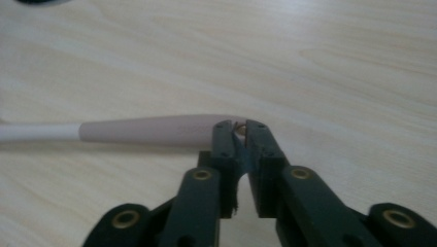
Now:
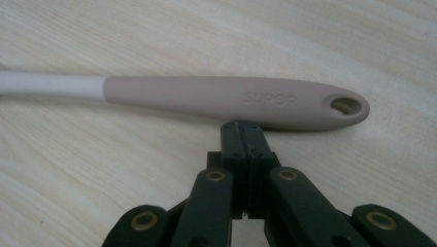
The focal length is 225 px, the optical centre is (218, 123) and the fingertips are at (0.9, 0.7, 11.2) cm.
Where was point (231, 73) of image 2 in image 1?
[176, 112]
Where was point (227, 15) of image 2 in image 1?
[173, 77]
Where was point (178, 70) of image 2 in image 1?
[139, 112]
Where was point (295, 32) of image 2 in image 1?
[215, 83]
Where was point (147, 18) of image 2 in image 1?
[120, 81]
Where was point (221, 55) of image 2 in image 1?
[169, 101]
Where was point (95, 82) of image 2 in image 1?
[73, 127]
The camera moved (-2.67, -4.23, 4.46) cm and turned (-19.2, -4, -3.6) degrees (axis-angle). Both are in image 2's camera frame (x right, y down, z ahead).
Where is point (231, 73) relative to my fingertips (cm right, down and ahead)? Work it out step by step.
Match in image 1: (176, 112)
Lens distortion: small
Corrected for the turn = (176, 112) rotated by (19.2, 4, 3.6) degrees = (193, 30)
Disparity in y = 30 - 73 = -43 px
Pixels from centre = 30 - 123 = -93 px
Depth = (focal length · move down - pixels from centre · move ahead) / disparity = (225 · (-4.23) - (-93) · 4.46) / (-43) = (-951.75 - (-414.78)) / (-43) = -536.97 / (-43) = 12.5 cm
Right of the camera = (x - centre x) · depth / focal length = (231 - 218) · 12.5 / 225 = 0.7 cm
Down from the camera = (y - centre y) · depth / focal length = (73 - 123) · 12.5 / 225 = -2.8 cm
Offset = (right, down, depth) - fingertips = (0.7, -2.8, 12.5) - (0.9, 0.7, 11.2) = (-0.2, -3.5, 1.3) cm
Is that point where the fingertips would close? no
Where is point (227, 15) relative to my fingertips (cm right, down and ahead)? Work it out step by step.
Match in image 1: (173, 77)
Lens distortion: small
Corrected for the turn = (173, 77) rotated by (19.2, 4, 3.6) degrees = (190, -12)
Disparity in x = 190 - 227 = -37 px
Pixels from centre = 190 - 218 = -28 px
Depth = (focal length · move right - pixels from centre · move ahead) / disparity = (225 · (-2.67) - (-28) · 4.46) / (-37) = (-600.75 - (-124.88)) / (-37) = -475.87 / (-37) = 12.9 cm
Right of the camera = (x - centre x) · depth / focal length = (227 - 218) · 12.9 / 225 = 0.5 cm
Down from the camera = (y - centre y) · depth / focal length = (15 - 123) · 12.9 / 225 = -6.2 cm
Offset = (right, down, depth) - fingertips = (0.5, -6.2, 12.9) - (0.9, 0.7, 11.2) = (-0.4, -6.9, 1.7) cm
Is that point where the fingertips would close? no
